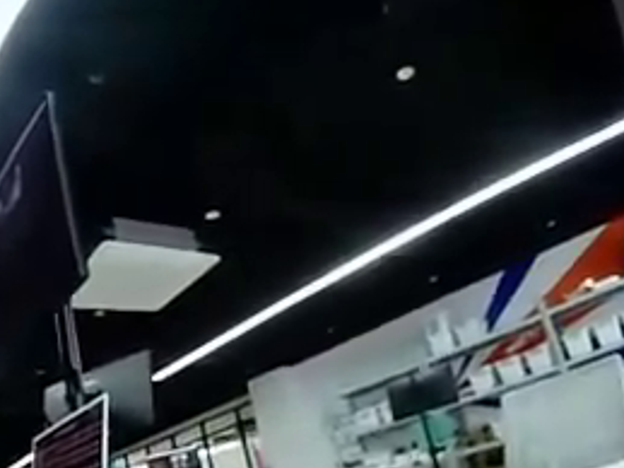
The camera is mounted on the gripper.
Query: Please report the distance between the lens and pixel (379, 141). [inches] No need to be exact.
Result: The camera is 140in from pixel (379, 141).
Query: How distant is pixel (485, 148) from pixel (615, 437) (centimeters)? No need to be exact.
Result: Approximately 304cm.
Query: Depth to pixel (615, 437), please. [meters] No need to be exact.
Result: It's roughly 1.15m from the lens.
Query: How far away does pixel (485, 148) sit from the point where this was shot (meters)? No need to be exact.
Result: About 3.88m from the camera.
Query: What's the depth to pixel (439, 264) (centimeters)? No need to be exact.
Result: It's about 536cm away.
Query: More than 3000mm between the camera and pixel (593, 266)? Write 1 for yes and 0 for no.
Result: 1
